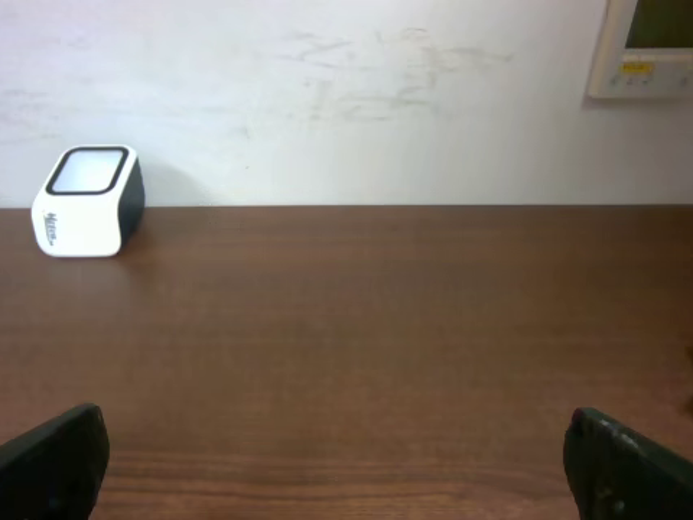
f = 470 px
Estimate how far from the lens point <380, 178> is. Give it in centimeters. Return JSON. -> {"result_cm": 61.5}
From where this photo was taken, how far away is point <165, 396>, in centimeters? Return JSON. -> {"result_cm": 32.7}
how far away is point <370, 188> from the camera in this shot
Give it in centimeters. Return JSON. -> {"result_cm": 62.1}
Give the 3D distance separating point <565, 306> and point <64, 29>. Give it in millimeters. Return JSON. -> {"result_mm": 606}
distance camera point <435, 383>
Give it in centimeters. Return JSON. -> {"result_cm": 34.4}
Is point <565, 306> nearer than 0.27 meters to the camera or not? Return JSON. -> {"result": false}
